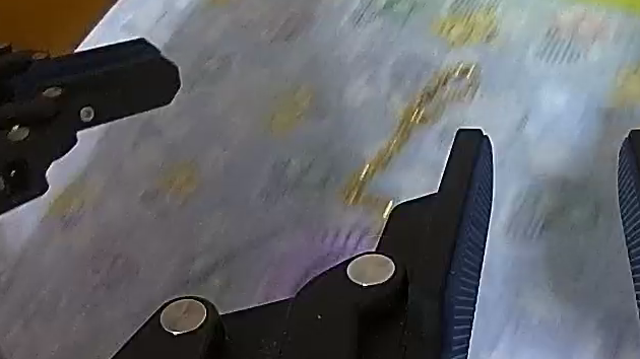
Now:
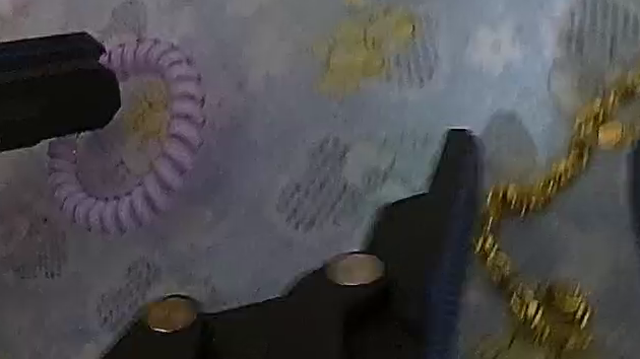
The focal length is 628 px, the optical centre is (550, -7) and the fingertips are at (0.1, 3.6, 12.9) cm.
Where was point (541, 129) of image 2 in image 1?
[384, 127]
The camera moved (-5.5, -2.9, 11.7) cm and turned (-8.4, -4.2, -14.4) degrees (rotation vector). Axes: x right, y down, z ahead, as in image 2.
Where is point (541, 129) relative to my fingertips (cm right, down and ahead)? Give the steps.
Same point in image 1: (384, 127)
Lens distortion: small
Without the rotation = (384, 127) rotated by (8.4, 4.2, 14.4) degrees = (418, -6)
Parallax in y = -6 - 129 = -135 px
Pixels from centre = -6 - (-7) = 1 px
Depth = (focal length * move down - pixels from centre * move ahead) / parallax = (628 * (-2.9) - 1 * 11.7) / (-135) = (-1821.2 - 11.7) / (-135) = -1832.9 / (-135) = 13.6 cm
Right of the camera = (x - centre x) * depth / focal length = (541 - 550) * 13.6 / 628 = -0.2 cm
Down from the camera = (y - centre y) * depth / focal length = (129 - (-7)) * 13.6 / 628 = 2.9 cm
Offset = (right, down, depth) - fingertips = (-0.2, 2.9, 13.6) - (0.1, 3.6, 12.9) = (-0.3, -0.7, 0.7) cm
Between the fingers? maybe
